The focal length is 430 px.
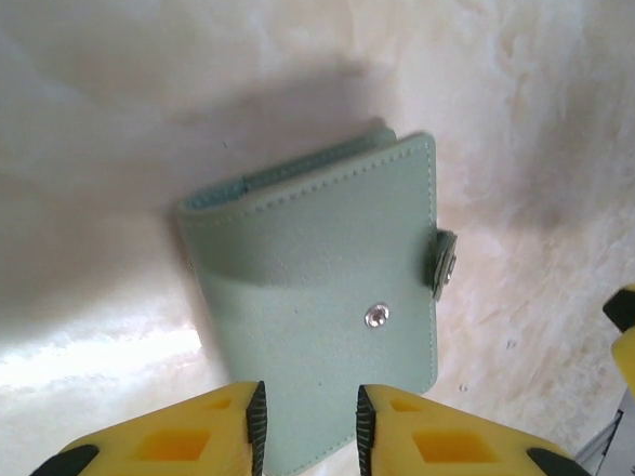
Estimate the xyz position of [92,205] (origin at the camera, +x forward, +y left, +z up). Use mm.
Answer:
(96, 52, 8)

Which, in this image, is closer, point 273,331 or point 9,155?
point 9,155

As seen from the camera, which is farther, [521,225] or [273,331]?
[521,225]

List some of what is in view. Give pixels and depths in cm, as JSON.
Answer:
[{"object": "small stud", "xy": [378, 317], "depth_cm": 13.6}]

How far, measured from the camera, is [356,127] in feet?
0.457

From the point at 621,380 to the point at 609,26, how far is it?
0.509 metres

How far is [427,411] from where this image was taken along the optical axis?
7.5 centimetres

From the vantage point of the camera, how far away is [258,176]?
0.396 feet

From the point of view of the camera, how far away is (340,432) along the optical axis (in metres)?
0.149

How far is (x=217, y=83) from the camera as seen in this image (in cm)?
10.6

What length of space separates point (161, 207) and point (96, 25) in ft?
0.136

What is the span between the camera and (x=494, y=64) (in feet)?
0.577

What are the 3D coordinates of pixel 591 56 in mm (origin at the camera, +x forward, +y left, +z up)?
(227, -144, 95)

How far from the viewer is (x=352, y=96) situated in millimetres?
135

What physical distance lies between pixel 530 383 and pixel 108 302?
0.328 meters

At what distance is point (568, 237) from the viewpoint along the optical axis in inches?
11.19

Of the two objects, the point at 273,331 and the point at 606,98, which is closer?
the point at 273,331

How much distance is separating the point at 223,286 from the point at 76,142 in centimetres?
4.6
